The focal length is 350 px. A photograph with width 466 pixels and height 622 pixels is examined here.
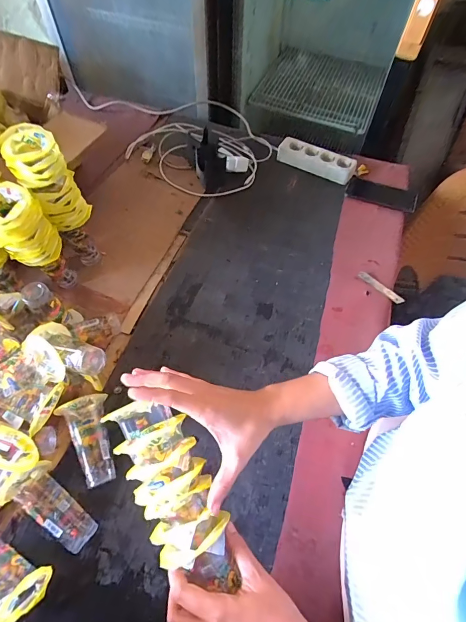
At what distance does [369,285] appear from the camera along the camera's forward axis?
0.72 m

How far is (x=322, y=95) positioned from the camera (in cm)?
125.5

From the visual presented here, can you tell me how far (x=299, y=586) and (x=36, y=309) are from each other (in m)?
0.54

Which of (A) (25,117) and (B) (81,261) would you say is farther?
(A) (25,117)

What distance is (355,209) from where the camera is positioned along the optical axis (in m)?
0.83

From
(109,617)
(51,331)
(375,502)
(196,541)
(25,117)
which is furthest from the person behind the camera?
(25,117)

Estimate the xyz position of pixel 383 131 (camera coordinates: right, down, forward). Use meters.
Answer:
(0.545, -0.649, 1.267)

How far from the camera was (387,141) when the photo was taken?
133.1 centimetres

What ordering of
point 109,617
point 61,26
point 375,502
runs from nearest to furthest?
point 375,502 → point 109,617 → point 61,26

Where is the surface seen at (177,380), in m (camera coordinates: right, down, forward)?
(-0.056, 0.070, 0.352)

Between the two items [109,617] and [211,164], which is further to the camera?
[211,164]

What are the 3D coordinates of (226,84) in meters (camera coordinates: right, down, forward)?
(-0.018, -0.645, 1.000)

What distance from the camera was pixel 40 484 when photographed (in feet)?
1.54

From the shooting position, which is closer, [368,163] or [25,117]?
[25,117]

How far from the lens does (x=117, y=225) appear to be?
2.567ft

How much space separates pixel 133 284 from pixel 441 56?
1257mm

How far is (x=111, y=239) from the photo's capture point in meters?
0.75

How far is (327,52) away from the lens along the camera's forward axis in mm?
1485

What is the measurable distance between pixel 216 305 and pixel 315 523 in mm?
391

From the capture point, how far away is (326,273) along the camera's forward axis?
0.73 meters

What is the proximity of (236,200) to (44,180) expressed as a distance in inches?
17.73

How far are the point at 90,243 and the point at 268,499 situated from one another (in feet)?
1.82

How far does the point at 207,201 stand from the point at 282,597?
75.2 centimetres
